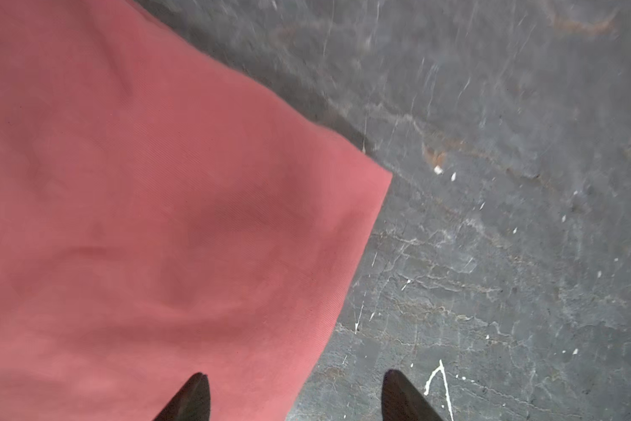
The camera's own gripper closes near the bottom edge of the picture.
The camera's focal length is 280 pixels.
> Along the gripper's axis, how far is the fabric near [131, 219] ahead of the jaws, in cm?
6.4 centimetres
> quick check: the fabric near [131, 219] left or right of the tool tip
Left
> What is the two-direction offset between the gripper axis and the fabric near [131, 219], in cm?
Left 7.8 centimetres / up 3.1 centimetres
